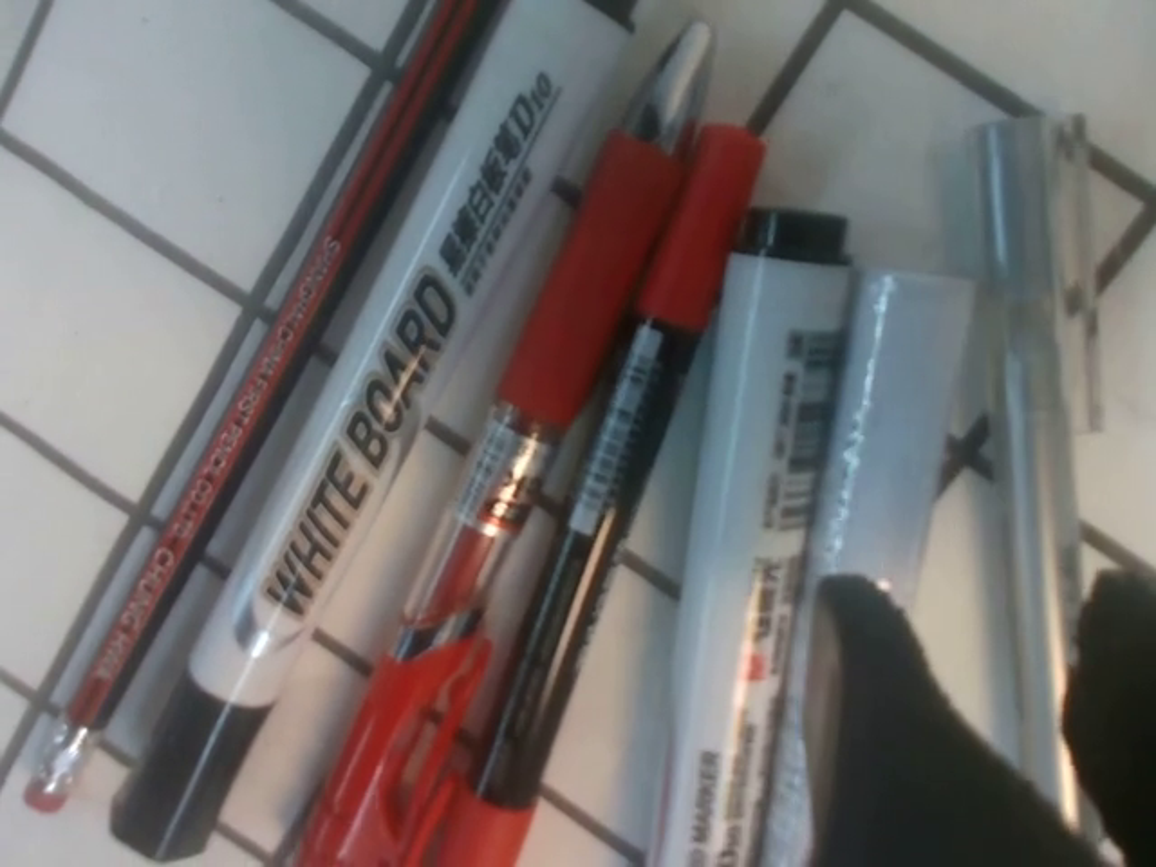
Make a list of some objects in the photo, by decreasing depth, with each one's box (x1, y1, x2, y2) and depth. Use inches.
1. red retractable pen: [300, 23, 710, 867], 6.6 in
2. black and red pen: [435, 126, 764, 867], 6.4 in
3. black and red pen: [25, 0, 499, 813], 5.9 in
4. clear plastic pen: [972, 117, 1100, 831], 5.7 in

